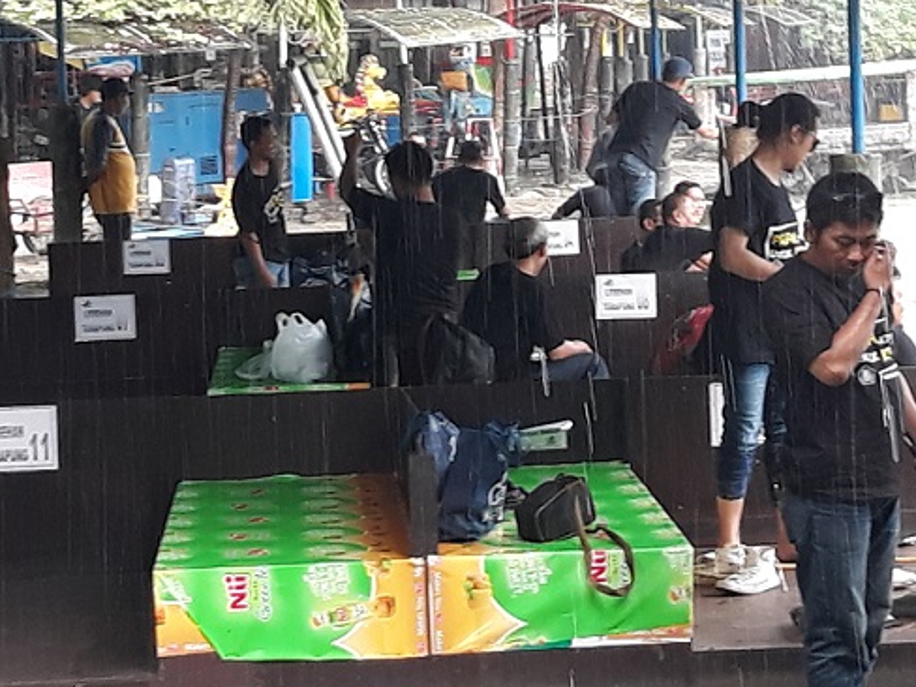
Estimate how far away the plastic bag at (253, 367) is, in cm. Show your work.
Opposite edges: (235, 372), (270, 372)
True size ≈ 16.1 cm
Apparent size = 270 - 235 = 35 px
Focal length ≈ 970 px
Depth = focal length · true size / apparent size = 970 · 16.1 / 35 = 446.2 cm
